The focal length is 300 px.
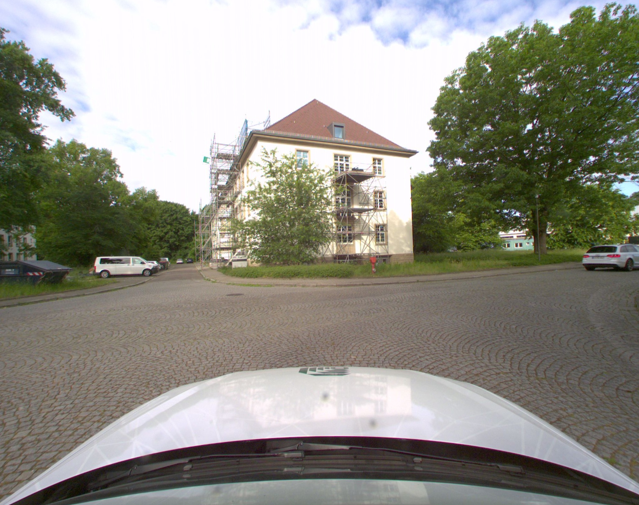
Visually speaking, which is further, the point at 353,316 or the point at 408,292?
the point at 408,292

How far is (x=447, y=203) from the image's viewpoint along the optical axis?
2237 cm

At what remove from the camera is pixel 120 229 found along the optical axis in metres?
41.5

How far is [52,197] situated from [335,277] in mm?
43847

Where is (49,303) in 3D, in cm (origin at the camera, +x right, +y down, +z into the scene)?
(-1061, 196, 1194)

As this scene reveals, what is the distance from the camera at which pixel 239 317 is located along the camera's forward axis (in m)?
7.50

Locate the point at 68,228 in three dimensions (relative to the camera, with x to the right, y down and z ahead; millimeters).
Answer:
(-31994, -2965, 38711)

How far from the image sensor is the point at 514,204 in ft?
64.3

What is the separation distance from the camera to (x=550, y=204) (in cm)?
2379

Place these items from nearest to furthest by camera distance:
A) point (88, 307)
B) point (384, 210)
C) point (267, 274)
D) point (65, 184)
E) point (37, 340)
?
point (37, 340), point (88, 307), point (267, 274), point (384, 210), point (65, 184)

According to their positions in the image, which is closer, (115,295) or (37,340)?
(37,340)

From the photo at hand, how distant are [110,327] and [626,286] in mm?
16087

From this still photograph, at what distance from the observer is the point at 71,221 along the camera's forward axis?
39442 millimetres

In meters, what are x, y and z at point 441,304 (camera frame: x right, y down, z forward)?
(3.35, 1.40, 8.34)

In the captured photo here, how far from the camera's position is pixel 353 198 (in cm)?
3063

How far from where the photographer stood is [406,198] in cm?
3321

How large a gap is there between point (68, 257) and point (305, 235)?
41.1m

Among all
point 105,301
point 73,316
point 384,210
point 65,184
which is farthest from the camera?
point 65,184

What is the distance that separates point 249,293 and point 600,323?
419 inches

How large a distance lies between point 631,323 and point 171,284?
1928cm

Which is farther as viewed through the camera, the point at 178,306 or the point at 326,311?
the point at 178,306

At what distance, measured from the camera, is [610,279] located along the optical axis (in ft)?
41.0

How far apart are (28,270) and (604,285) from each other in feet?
83.6
